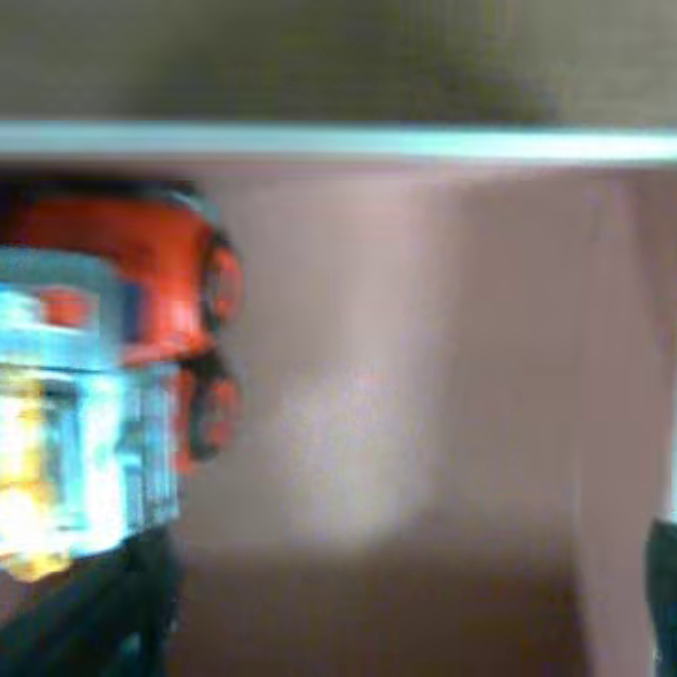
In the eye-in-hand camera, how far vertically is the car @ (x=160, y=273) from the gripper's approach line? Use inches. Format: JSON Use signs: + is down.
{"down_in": -0.6}

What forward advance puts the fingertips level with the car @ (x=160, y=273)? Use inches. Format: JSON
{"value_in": 3.8}

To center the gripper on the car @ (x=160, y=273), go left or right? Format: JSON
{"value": "left"}

